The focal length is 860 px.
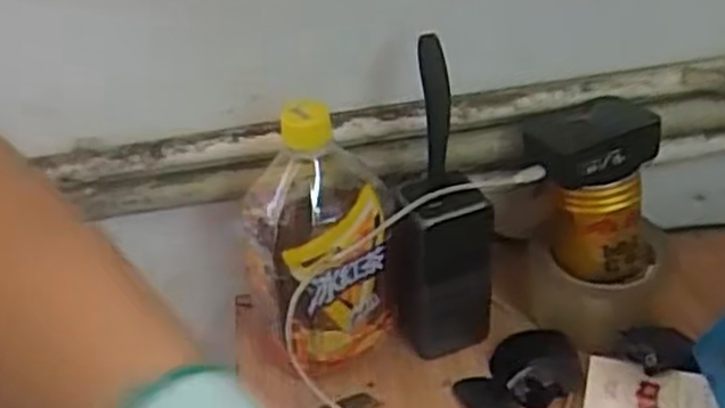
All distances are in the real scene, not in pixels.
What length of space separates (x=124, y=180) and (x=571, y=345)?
34.0 cm

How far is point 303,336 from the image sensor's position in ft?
1.864

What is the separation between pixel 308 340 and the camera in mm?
574

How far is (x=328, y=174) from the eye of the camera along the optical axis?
1.998 ft

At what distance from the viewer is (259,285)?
1.853ft

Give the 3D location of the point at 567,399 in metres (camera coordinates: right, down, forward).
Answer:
(0.137, 0.132, 0.582)

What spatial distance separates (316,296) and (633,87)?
0.278 metres

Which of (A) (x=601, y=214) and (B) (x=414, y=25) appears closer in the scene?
(A) (x=601, y=214)

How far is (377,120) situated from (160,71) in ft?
0.637

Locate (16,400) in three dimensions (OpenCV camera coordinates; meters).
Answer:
(-0.131, 0.074, 0.317)

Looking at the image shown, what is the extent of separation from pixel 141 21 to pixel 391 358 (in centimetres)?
30.2

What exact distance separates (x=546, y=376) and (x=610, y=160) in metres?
0.162

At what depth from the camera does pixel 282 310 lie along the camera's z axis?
55.4 cm

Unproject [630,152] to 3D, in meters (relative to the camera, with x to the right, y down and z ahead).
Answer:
(0.176, -0.034, 0.576)

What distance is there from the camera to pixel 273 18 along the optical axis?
610 millimetres

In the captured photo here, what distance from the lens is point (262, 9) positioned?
60.0 centimetres

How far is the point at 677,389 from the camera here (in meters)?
0.573

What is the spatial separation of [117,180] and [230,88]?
5.80 inches

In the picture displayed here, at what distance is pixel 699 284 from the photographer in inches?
25.78
